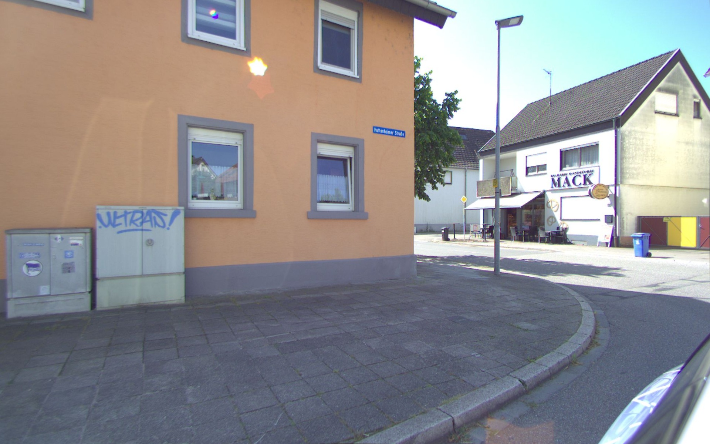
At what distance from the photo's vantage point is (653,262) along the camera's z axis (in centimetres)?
1264

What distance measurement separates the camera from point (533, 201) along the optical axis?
24.1 m

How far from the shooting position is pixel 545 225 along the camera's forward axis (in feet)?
76.1

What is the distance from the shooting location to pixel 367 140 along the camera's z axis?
795 centimetres

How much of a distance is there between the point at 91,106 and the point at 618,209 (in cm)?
2200

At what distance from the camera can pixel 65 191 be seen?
5.33m

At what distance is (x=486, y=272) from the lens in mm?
9554

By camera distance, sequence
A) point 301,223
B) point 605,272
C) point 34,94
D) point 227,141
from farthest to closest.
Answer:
point 605,272 > point 301,223 > point 227,141 > point 34,94

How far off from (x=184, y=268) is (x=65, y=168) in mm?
2170

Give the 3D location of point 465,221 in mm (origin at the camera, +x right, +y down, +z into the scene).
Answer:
(12636, 378, 40392)

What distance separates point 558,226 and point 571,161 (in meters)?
3.80

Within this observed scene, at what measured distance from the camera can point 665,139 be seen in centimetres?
1971

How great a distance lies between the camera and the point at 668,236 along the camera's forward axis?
704 inches

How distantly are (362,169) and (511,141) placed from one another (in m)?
21.3

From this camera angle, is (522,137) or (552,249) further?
(522,137)

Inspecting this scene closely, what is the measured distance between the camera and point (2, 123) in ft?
16.4

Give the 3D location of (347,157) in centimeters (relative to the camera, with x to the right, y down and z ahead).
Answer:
(-6, -128, 806)

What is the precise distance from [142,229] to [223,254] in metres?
1.41

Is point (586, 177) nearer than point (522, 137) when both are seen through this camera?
Yes

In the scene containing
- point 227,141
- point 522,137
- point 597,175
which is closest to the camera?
point 227,141

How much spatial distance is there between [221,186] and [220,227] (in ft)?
2.53

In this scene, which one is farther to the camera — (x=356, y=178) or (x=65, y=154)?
(x=356, y=178)

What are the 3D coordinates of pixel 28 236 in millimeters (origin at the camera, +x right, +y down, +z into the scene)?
(-4160, 233, 4744)
